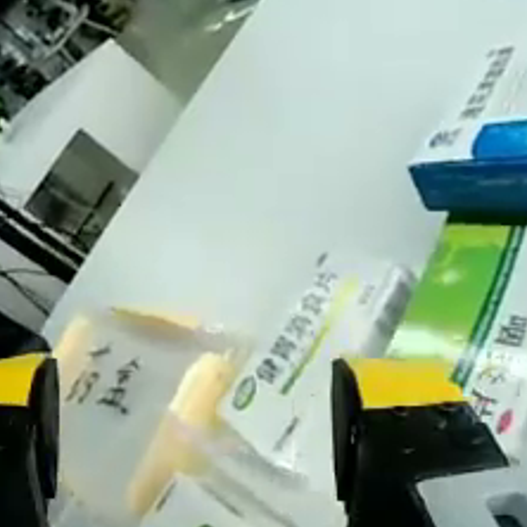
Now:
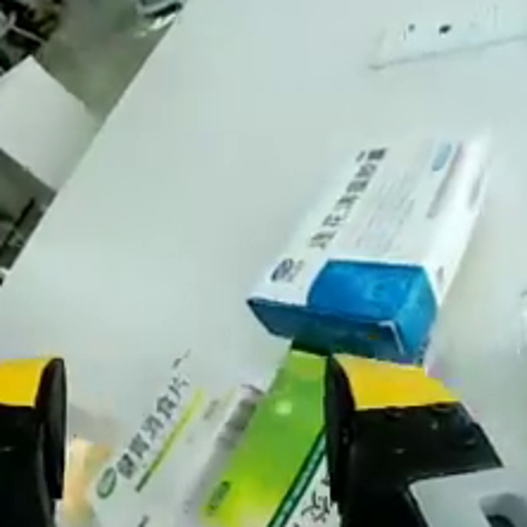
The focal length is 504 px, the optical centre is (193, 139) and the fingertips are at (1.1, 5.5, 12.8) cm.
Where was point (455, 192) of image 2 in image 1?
out of view
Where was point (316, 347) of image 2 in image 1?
[475, 213]
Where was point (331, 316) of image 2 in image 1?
[497, 165]
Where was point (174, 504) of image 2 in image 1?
[326, 400]
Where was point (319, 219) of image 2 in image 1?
[464, 100]
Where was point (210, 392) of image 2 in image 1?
[364, 278]
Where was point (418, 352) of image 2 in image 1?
out of view
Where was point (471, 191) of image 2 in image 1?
out of view
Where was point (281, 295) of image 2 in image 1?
[444, 156]
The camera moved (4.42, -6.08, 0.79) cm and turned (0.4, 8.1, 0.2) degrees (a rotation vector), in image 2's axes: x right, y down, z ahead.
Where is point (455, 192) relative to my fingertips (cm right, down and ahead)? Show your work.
Match in image 1: out of view, so can't triangulate
Depth by eye ≈ 20.9 cm
Right of the camera ≈ 12.0 cm
Down from the camera ≈ 2.4 cm
Offset = (right, down, depth) - fingertips = (12.0, 2.4, 20.9) - (1.1, 5.5, 12.8) = (10.9, -3.1, 8.1) cm
Between the fingers? no
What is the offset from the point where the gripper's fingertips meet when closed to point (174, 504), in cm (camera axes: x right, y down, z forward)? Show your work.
Match in image 1: (326, 400)
Lens distortion: too large to triangulate
Depth by eye ≈ 20.8 cm
Right of the camera ≈ -1.0 cm
Down from the camera ≈ 18.7 cm
Offset = (right, down, depth) - fingertips = (-1.0, 18.7, 20.8) - (1.1, 5.5, 12.8) = (-2.1, 13.2, 8.0) cm
Between the fingers? no
